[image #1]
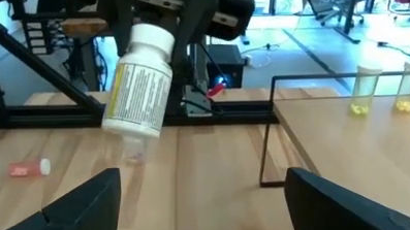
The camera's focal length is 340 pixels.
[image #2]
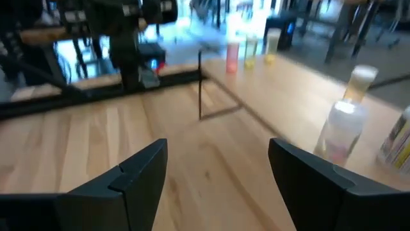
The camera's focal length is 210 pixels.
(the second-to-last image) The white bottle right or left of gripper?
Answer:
left
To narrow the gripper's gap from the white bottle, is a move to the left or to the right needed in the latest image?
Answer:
right
